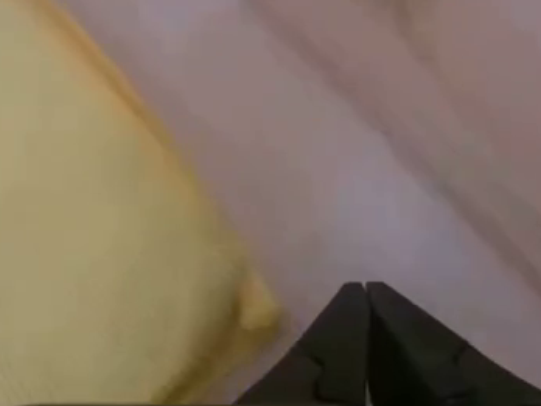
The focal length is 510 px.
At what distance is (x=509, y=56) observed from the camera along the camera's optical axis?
0.130m

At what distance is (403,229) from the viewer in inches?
4.70

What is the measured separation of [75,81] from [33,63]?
1.5 cm

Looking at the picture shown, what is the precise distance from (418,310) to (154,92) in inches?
3.68

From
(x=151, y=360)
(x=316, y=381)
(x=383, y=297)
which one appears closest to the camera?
(x=316, y=381)

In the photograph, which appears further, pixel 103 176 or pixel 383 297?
pixel 103 176

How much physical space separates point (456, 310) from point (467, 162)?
3.7 cm

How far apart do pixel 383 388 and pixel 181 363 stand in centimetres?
5.3

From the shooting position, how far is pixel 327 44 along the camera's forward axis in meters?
0.139

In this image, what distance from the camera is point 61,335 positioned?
12.7 centimetres

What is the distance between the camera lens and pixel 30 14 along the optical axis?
15.5 centimetres

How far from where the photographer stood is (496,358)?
10.7cm

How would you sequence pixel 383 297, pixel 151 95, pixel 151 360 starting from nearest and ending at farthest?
pixel 383 297, pixel 151 360, pixel 151 95

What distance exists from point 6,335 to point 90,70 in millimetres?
73

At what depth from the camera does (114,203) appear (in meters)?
0.134

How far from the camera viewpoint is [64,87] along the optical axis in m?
0.146

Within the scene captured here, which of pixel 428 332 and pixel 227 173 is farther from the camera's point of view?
pixel 227 173

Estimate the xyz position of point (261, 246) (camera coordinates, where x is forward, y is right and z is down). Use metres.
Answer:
(0.124, -0.002, 0.011)

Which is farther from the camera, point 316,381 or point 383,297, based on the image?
point 383,297

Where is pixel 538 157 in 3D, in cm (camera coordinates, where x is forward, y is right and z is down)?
(12.0, 6.6, -1.1)

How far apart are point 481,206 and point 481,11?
0.056m

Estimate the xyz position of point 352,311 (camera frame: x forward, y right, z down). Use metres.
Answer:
(0.086, 0.014, 0.019)

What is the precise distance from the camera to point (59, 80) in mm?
147
